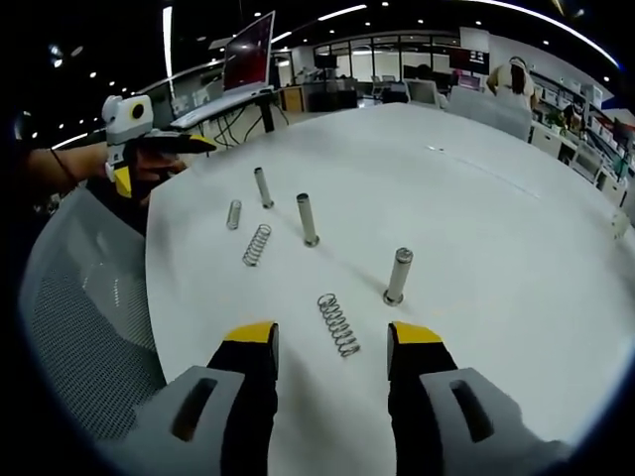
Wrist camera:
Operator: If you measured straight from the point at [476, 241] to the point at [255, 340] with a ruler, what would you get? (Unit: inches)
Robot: 9.3 inches
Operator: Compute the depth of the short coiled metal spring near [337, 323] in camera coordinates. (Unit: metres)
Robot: 0.155 metres
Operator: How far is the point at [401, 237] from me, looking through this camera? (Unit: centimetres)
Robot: 21.6 centimetres
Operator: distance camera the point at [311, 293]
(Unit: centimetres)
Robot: 17.9 centimetres
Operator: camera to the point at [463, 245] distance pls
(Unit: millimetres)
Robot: 196 millimetres
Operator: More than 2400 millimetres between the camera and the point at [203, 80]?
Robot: Yep
